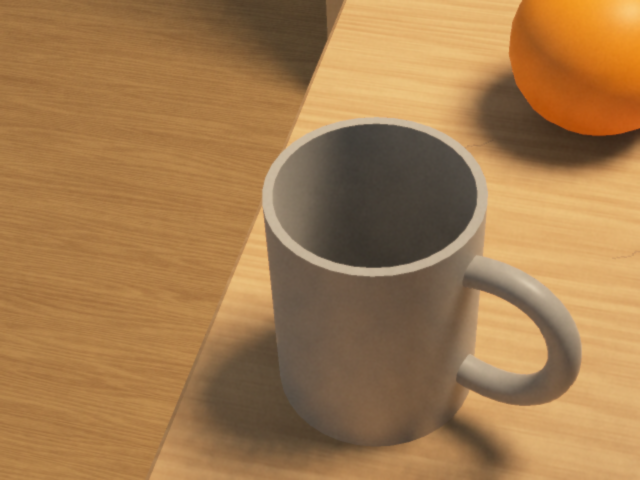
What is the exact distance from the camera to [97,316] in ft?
5.392

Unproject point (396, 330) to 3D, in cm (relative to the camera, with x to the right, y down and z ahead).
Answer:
(2.2, 2.6, 35.5)

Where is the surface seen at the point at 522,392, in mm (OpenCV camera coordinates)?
(62, 47, 376)

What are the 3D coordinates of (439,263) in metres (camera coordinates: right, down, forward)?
(0.033, 0.007, 0.341)

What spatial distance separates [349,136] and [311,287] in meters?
0.058

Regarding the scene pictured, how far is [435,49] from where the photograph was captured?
53.7cm

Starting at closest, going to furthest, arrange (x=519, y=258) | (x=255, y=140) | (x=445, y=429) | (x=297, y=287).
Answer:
(x=297, y=287) < (x=445, y=429) < (x=519, y=258) < (x=255, y=140)

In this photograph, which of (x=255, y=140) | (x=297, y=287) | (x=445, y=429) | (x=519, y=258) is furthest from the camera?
(x=255, y=140)

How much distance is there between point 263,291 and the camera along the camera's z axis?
445 mm

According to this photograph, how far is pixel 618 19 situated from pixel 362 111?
114 mm

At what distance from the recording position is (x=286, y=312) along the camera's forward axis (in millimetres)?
372

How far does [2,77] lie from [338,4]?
0.594 metres

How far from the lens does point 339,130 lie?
1.247 ft

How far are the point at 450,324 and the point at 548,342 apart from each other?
0.030 meters

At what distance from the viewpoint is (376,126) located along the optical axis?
1.251 ft

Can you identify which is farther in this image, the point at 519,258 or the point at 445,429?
the point at 519,258

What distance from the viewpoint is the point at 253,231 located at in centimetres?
46.6

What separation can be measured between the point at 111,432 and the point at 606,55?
116.6cm

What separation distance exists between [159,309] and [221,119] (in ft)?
1.265

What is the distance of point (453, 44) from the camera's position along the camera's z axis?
53.9cm

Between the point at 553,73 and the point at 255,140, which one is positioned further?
the point at 255,140

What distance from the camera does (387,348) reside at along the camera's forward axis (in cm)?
36.1
